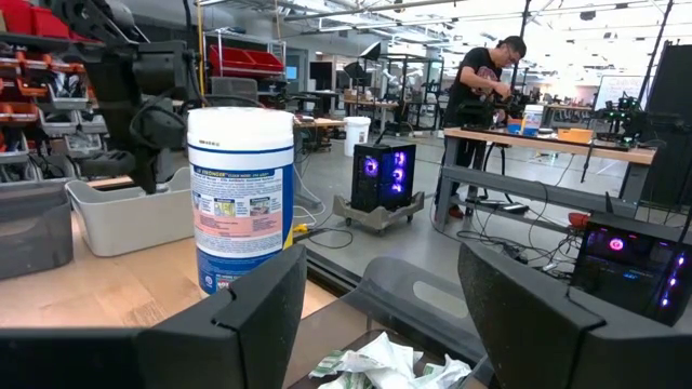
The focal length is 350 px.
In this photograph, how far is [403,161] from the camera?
8.536 ft

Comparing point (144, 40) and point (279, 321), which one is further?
point (144, 40)

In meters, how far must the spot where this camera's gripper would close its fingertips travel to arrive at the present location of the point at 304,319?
0.216

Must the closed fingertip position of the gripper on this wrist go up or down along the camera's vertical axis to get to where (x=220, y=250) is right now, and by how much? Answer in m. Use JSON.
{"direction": "down", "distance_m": 0.037}

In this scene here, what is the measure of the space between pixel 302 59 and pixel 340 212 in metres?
3.119

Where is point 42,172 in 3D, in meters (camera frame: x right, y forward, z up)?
(-2.017, 2.321, 0.158)

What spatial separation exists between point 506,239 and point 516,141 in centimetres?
107.5

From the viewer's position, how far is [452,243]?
8.339 ft

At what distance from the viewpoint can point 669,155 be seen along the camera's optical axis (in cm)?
267.3

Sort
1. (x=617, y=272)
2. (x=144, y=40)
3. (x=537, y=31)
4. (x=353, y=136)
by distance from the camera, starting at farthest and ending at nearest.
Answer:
1. (x=537, y=31)
2. (x=353, y=136)
3. (x=617, y=272)
4. (x=144, y=40)

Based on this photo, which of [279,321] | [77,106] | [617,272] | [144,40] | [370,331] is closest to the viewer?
[279,321]

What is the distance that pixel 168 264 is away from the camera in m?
0.479

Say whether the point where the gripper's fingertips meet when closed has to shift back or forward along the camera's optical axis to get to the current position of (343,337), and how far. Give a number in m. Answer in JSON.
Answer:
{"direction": "forward", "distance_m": 0.239}

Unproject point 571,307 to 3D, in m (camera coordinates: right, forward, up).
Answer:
(0.042, 0.065, -0.021)

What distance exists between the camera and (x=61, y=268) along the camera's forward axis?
453mm

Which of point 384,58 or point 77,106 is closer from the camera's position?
point 77,106

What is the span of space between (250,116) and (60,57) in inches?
97.85

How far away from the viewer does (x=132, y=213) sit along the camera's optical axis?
0.487 meters

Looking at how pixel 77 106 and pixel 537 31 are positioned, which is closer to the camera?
pixel 77 106

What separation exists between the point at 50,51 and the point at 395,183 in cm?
229.6

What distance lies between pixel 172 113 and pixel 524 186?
1984mm

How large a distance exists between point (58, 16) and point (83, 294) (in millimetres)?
331

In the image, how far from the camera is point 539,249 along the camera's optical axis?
95.16 inches

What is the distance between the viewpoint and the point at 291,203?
395 mm

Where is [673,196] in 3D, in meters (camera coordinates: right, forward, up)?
(2.562, 2.743, 0.000)

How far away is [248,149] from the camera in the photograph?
335mm

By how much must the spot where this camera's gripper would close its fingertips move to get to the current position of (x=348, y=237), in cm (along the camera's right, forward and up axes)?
(0.6, 246.2, -27.9)
